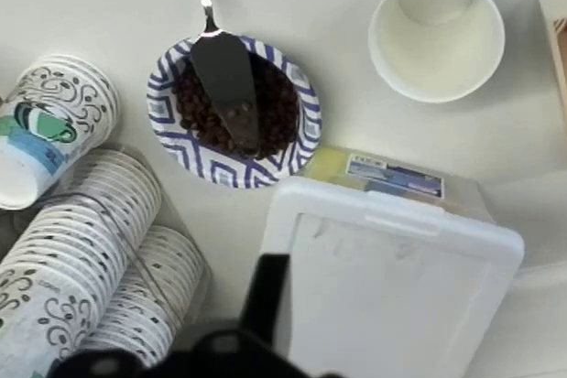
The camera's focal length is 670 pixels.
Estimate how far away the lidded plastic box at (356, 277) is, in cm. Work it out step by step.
Real size ≈ 20.7 cm
Edge pixels: (264, 233), (482, 337)
Apparent size = √((482 - 264)² + (337 - 233)²) = 242 px
Distance from the camera = focal length · real size / apparent size = 670 · 20.7 / 242 = 57.3 cm
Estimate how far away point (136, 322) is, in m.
0.598
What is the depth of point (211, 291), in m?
0.747
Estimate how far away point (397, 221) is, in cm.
50.3
